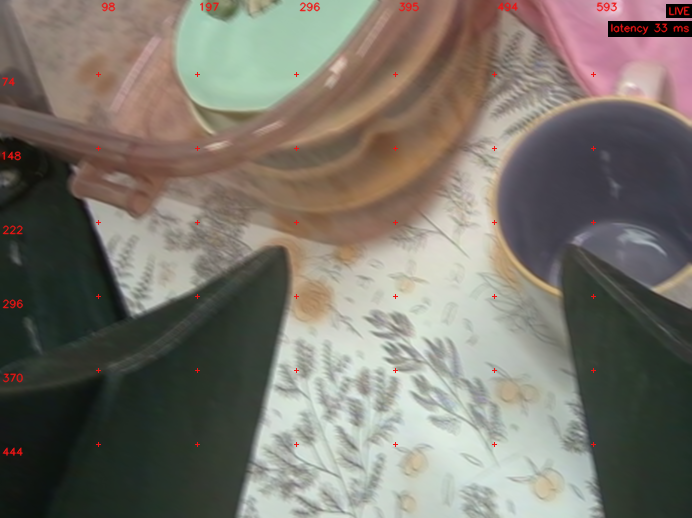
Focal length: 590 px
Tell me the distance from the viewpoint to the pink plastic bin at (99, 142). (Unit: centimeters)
roughly 26.1 cm
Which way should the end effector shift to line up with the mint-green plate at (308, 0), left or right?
left
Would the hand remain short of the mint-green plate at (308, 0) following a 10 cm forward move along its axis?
yes
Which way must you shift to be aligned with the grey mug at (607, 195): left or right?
right
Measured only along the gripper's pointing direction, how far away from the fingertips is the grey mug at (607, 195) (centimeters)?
roughly 9.9 cm
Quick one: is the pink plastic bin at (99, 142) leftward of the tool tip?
yes
